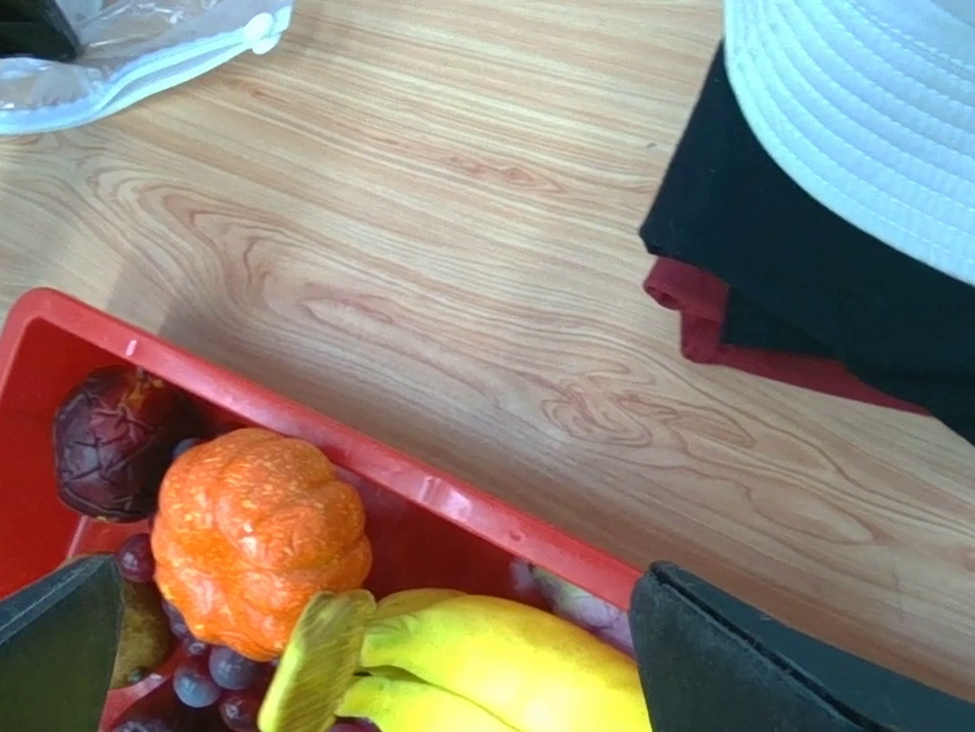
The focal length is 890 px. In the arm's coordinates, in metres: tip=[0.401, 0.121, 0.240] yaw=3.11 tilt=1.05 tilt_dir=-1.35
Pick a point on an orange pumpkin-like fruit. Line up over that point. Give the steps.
Orange pumpkin-like fruit: pixel (258, 525)
Spot straight below the gripper: (557, 578)
Offset right in the picture ≈ -0.089 m
Offset up in the picture ≈ 0.018 m
Picture right, in the arm's axes = (cos(yaw), sin(yaw)) = (cos(3.11), sin(3.11)) = (-1.000, 0.032)
Picture up, in the arm's axes = (-sin(yaw), cos(yaw)) = (-0.032, -1.000)
Move = offset right * picture right + offset up * picture up = -0.089 * (-1.000, 0.032) + 0.018 * (-0.032, -1.000) = (0.088, -0.021) m
Target = tip + move = (0.401, 0.121) + (0.088, -0.021) = (0.489, 0.100) m
Length of the move = sqrt(0.088^2 + (-0.021)^2) = 0.090 m
Lined up already (within 0.02 m)? 0.090 >= 0.02, so no
